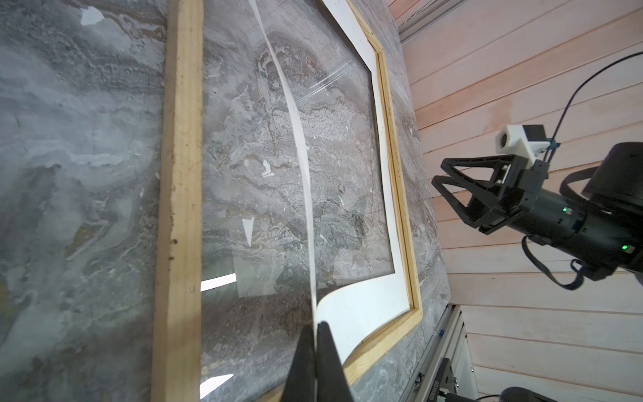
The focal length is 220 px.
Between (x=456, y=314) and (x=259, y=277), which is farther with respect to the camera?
(x=456, y=314)

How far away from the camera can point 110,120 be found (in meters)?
0.112

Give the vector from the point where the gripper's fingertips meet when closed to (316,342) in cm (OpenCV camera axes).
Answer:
(0.2, -0.5, -1.3)

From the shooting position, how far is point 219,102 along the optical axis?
16.0 centimetres

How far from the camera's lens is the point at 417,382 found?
32.5 centimetres

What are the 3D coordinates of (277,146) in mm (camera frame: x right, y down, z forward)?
(-32, -49, 196)

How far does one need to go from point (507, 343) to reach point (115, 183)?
2.584 feet

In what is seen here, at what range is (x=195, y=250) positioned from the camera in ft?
0.371

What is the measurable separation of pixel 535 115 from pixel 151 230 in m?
0.728

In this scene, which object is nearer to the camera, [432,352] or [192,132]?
[192,132]

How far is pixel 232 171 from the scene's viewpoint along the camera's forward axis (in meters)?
0.158

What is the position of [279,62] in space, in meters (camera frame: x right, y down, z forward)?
(-0.034, -0.130, 0.217)

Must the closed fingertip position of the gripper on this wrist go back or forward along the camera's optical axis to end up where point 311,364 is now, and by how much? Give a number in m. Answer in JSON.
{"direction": "back", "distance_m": 0.022}

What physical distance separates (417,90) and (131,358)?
0.766 meters

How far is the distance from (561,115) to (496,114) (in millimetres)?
111

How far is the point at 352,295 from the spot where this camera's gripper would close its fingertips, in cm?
15.4

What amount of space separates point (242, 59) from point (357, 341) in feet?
0.868

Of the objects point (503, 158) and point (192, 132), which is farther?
point (503, 158)

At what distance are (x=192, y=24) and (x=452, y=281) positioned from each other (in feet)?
2.365

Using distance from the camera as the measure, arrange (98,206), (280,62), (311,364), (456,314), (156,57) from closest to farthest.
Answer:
(311,364) → (98,206) → (156,57) → (280,62) → (456,314)

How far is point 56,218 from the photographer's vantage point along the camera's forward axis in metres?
0.093

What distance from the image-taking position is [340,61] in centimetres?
31.5

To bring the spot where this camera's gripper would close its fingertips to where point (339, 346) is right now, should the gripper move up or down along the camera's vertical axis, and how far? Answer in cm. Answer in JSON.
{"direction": "down", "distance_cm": 6.7}

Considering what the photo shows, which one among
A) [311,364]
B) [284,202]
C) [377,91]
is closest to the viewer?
[311,364]

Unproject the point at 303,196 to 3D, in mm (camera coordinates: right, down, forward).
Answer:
(-11, -9, 209)

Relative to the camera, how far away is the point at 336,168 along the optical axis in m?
0.259

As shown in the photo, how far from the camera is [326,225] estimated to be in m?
0.227
